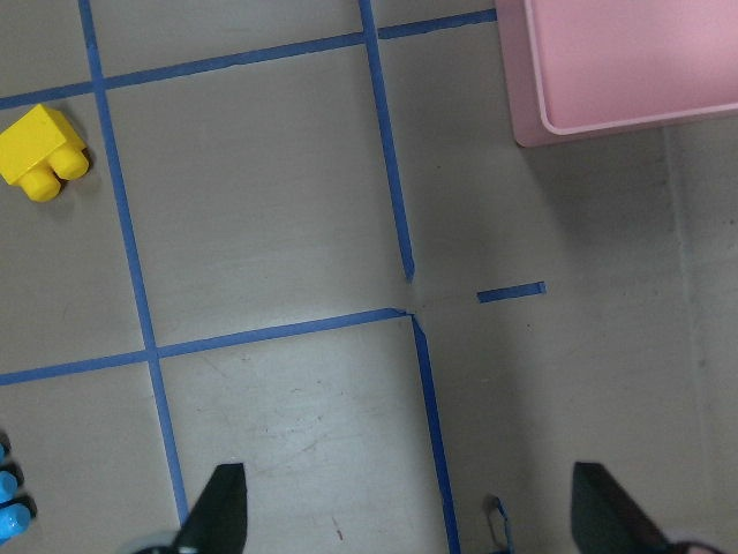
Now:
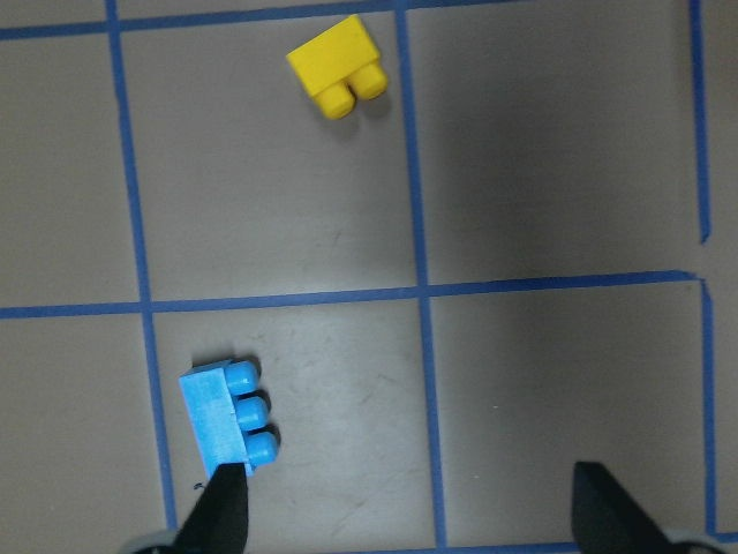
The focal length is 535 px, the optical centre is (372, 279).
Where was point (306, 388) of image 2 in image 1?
[53, 458]
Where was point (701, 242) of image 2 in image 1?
[407, 281]
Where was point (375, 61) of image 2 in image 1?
[64, 146]
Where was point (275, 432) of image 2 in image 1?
[28, 503]
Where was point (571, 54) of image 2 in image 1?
[262, 117]
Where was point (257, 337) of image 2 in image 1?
[3, 415]
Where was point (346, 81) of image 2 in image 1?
[46, 166]
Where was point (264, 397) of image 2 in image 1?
[14, 471]
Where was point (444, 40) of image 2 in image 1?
[142, 117]
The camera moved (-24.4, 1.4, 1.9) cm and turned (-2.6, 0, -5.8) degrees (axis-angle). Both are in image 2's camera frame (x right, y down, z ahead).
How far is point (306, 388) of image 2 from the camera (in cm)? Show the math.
In image 1: (53, 458)
Lens distortion: small
Without the rotation = (53, 458) rotated by (2.6, 0, 5.8) degrees = (42, 399)
Disparity in x = 42 - 306 = -264 px
Pixels from centre = 42 - 372 = -330 px
Depth = (focal length * move right - pixels from centre * move ahead) / disparity = (535 * (-24.4) - (-330) * 1.9) / (-264) = (-13054 - (-627)) / (-264) = -12427 / (-264) = 47.1 cm
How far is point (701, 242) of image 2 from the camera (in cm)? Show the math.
In image 1: (407, 281)
Lens distortion: small
Without the rotation = (407, 281) rotated by (2.6, 0, 5.8) degrees = (408, 260)
Disparity in x = 408 - 701 = -293 px
Pixels from centre = 408 - 372 = 36 px
Depth = (focal length * move right - pixels from centre * move ahead) / disparity = (535 * (-24.4) - 36 * 1.9) / (-293) = (-13054 - 68.4) / (-293) = -13122.4 / (-293) = 44.8 cm
